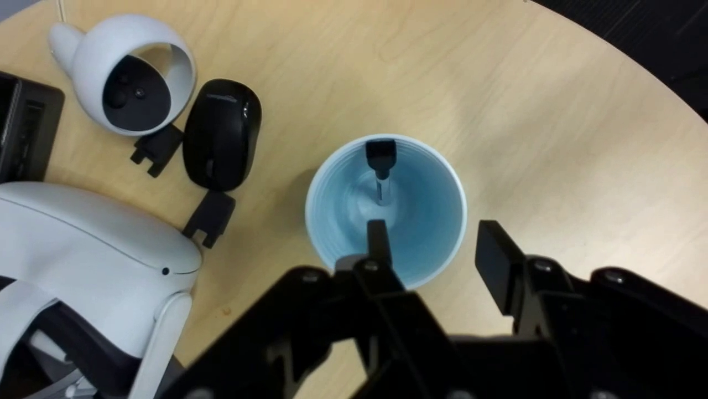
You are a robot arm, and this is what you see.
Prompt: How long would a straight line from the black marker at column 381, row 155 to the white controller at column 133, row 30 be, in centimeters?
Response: ~20.1 centimeters

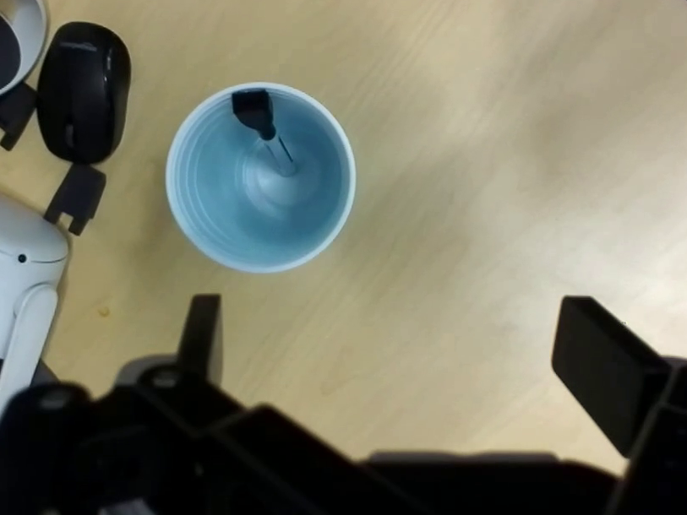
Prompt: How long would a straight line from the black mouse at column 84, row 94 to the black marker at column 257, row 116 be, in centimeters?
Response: ~15.8 centimeters

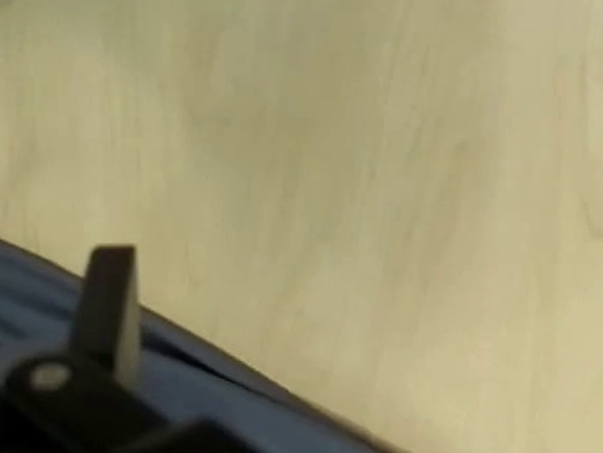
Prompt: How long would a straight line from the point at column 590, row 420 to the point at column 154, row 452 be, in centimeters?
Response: ~53.5 centimeters

